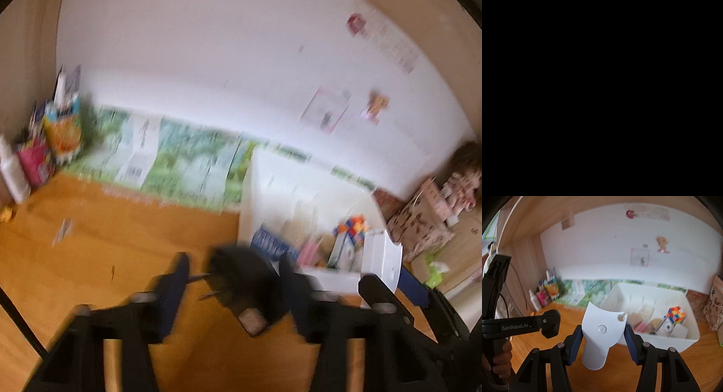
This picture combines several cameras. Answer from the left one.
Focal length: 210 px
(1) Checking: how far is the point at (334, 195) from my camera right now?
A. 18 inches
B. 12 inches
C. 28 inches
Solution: A.
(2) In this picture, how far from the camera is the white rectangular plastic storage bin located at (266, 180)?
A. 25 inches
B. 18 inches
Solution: B.
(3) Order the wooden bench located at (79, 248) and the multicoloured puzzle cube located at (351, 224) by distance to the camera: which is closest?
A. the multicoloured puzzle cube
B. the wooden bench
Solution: B.
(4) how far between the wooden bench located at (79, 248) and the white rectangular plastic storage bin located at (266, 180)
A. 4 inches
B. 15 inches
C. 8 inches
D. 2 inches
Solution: B.
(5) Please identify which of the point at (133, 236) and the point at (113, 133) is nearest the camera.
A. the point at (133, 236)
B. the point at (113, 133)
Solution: A.
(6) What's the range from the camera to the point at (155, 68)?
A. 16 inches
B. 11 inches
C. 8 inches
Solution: B.
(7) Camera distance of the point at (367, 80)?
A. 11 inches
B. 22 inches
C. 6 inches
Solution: A.
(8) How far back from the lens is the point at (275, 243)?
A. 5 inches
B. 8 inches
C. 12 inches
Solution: C.
